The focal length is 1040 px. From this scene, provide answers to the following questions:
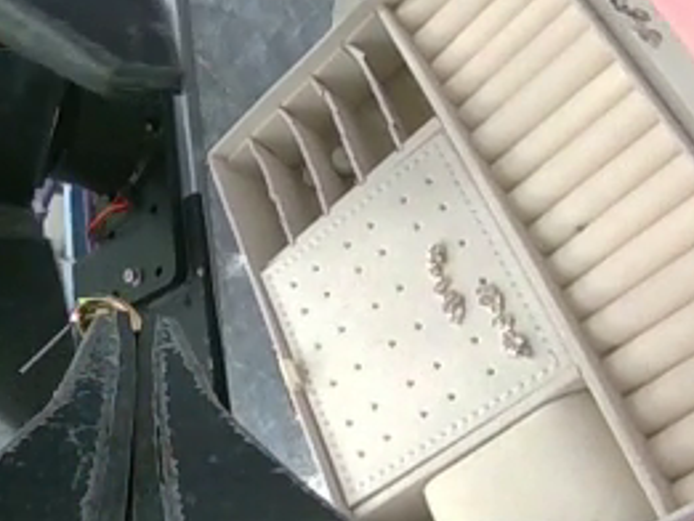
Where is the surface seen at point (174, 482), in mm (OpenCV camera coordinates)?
(-15, 19, 88)

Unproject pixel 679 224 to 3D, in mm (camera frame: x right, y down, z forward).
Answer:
(97, -11, 332)

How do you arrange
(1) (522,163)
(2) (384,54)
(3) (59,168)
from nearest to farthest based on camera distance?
(1) (522,163) → (2) (384,54) → (3) (59,168)

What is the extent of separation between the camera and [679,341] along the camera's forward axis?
1.068 feet

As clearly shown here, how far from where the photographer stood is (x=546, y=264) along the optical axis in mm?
358

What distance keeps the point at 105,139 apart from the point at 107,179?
0.026m

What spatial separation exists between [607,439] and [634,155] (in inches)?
3.48

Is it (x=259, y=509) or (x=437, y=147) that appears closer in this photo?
(x=259, y=509)

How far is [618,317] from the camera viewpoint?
338 mm

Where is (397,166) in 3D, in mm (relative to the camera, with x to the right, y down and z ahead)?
(18, -35, 396)

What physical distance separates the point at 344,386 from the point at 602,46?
14.7cm

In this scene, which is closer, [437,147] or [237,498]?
[237,498]

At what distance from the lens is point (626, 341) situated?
336mm

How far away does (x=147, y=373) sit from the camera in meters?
0.119

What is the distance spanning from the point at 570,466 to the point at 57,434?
256 mm

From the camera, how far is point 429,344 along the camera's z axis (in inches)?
14.67

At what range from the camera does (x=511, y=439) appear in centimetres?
34.5

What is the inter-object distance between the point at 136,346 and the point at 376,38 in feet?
1.031

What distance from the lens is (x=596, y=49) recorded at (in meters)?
0.361

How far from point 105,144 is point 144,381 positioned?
499mm

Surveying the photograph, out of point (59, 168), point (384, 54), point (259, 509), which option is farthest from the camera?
point (59, 168)

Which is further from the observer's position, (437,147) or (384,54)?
(384,54)

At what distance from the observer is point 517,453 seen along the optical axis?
34.4cm
